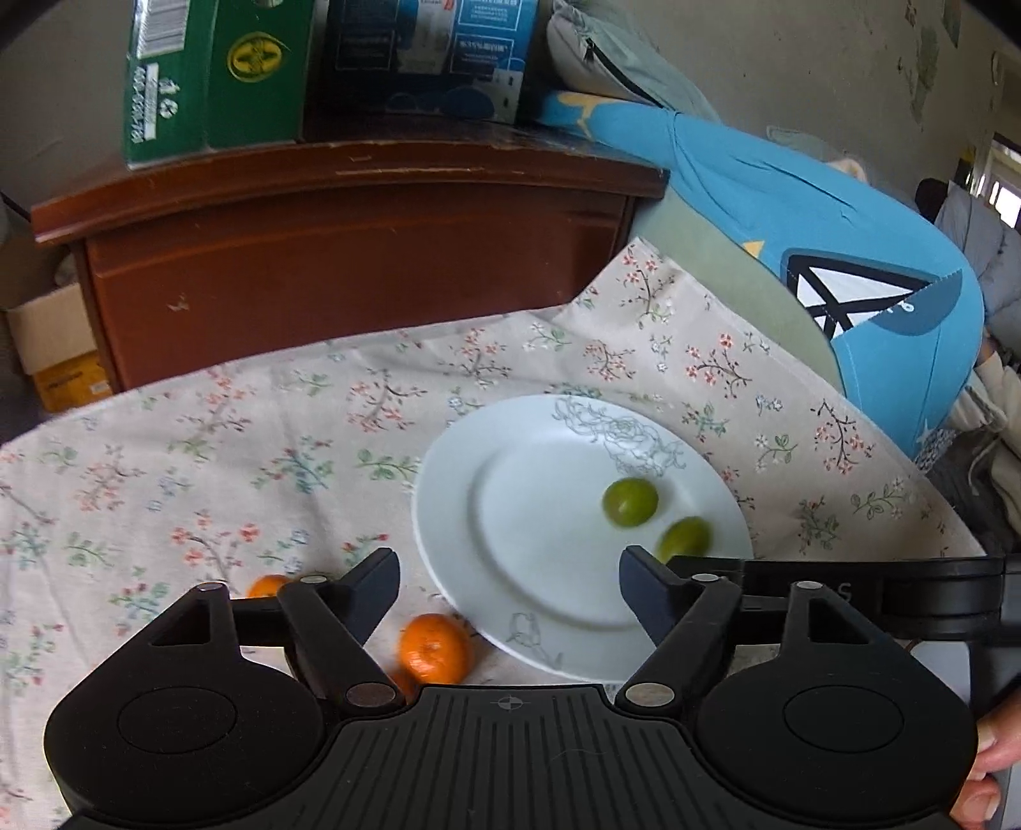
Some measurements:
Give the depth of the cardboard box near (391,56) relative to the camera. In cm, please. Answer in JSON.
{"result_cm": 38.4}

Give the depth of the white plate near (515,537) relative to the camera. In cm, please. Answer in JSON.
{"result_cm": 25.7}

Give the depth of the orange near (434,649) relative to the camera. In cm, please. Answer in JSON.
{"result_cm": 18.1}

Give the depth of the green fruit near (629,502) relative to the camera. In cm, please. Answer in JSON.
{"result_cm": 26.4}

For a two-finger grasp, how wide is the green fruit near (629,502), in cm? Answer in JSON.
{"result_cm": 3.3}

